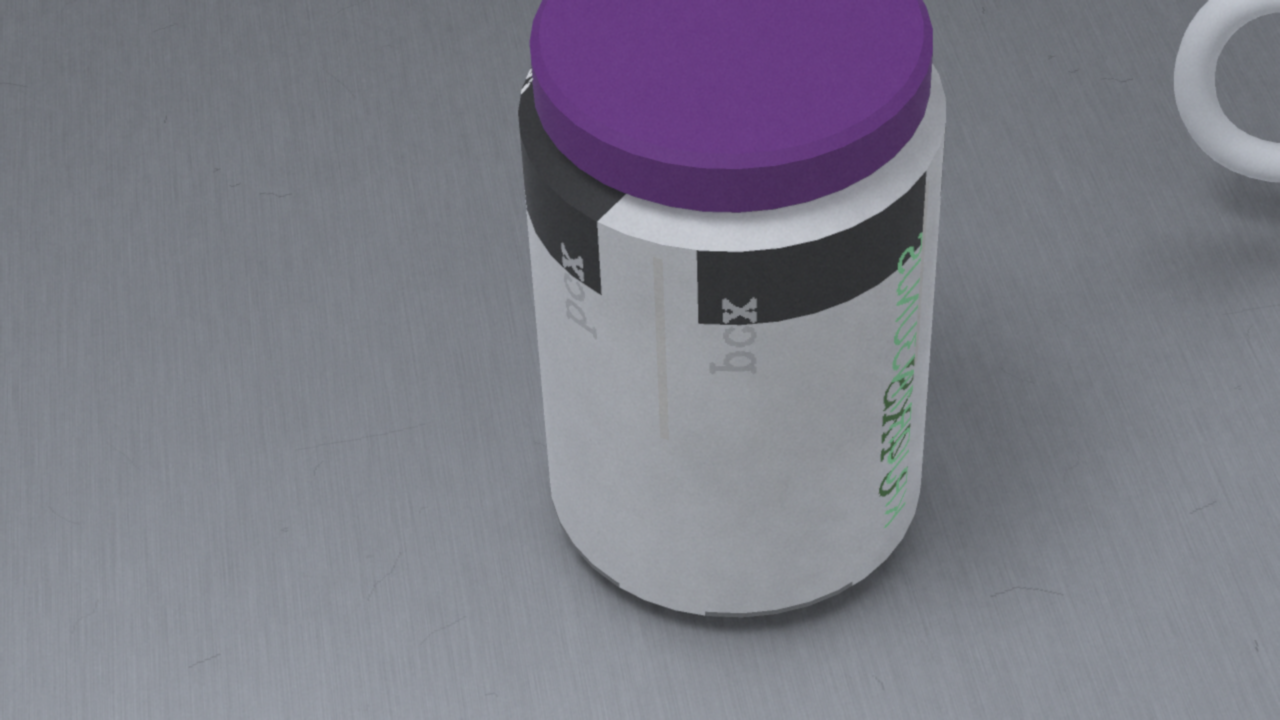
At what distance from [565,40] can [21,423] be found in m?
0.200

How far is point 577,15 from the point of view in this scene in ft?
1.672

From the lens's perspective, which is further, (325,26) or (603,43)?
(325,26)

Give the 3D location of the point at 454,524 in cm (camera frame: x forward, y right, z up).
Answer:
(59.9, -4.4, -3.9)

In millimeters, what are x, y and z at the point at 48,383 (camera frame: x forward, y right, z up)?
(636, -148, -6)

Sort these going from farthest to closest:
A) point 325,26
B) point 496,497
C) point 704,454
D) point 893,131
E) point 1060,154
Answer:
1. point 325,26
2. point 1060,154
3. point 496,497
4. point 704,454
5. point 893,131

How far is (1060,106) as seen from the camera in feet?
2.289

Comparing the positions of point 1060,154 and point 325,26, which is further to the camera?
point 325,26

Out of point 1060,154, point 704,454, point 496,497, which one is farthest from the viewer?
point 1060,154

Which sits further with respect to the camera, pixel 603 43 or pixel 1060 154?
pixel 1060 154

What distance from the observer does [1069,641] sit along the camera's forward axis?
1.868 ft

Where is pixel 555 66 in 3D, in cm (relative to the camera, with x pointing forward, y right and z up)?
(49.9, -1.7, 5.7)

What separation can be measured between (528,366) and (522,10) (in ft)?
0.471

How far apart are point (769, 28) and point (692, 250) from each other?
0.162ft

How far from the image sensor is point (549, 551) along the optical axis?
1.944 feet

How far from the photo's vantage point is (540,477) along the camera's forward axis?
1.997 ft

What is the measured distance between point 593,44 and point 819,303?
0.068 m

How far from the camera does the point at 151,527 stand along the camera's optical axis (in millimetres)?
602

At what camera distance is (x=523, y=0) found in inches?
29.07

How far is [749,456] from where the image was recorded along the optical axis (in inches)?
20.92

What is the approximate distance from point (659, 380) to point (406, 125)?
0.206 m

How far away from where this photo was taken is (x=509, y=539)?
59.6 centimetres
